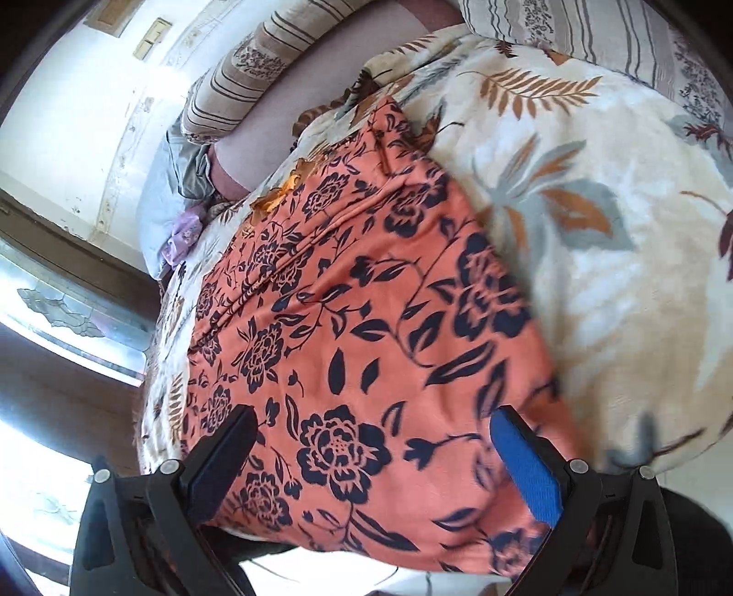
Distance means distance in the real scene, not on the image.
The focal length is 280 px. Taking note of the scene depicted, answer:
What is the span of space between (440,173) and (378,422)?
190 millimetres

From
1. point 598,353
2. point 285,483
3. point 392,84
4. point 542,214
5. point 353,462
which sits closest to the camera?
point 598,353

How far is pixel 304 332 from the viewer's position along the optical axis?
24.4 centimetres

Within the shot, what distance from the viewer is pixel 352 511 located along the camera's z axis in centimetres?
16.1

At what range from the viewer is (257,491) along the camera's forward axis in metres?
0.214

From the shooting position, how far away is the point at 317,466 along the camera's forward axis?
0.184 m

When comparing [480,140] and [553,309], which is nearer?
[553,309]

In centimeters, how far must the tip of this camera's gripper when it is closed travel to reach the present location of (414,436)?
4.2

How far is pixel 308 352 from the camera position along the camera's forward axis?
0.230 metres

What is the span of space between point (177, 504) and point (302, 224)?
11.79 inches

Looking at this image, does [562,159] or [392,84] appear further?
[392,84]

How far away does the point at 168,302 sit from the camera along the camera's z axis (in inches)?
31.71

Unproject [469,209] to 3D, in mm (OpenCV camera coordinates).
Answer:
(68, -79, 175)

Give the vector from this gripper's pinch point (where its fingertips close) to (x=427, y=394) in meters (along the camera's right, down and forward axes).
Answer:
(0.031, 0.004, 0.025)

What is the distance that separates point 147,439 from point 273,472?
1.879 feet

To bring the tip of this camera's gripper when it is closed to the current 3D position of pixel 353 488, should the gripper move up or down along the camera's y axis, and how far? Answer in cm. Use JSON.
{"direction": "down", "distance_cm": 7.3}

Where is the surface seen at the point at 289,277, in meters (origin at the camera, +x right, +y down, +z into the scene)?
(-0.092, -0.052, 0.305)

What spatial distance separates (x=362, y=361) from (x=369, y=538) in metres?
0.127

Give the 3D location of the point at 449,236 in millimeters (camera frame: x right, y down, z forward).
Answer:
(53, -59, 179)

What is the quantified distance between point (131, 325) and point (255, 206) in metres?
1.132

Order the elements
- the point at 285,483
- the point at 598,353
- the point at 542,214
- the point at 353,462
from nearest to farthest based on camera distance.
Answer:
the point at 598,353 < the point at 542,214 < the point at 353,462 < the point at 285,483

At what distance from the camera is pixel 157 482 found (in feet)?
0.174

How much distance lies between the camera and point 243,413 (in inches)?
3.82

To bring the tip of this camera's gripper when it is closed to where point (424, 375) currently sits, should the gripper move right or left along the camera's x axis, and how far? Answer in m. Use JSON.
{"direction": "right", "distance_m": 0.030}

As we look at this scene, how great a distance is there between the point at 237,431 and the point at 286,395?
139 millimetres

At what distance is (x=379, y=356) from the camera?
185mm

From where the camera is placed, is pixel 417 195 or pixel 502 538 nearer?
pixel 502 538
